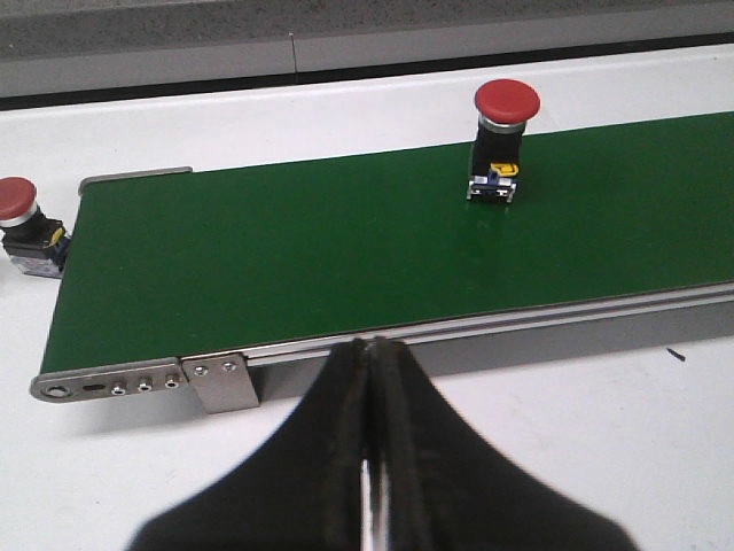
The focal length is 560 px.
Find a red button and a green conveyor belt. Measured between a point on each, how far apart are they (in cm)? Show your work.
Red button: at (508, 102), depth ~ 33.6 cm
Green conveyor belt: at (200, 263), depth ~ 35.4 cm
Offset in the image plane ~ 21.1 cm
Depth offset = 35.4 - 33.6 = 1.8 cm
Total distance = sqrt(offset in the image plane**2 + depth offset**2) = sqrt(21.1**2 + 1.8**2) = 21.2 cm
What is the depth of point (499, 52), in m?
0.591
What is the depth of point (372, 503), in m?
0.159
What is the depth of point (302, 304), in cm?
33.3
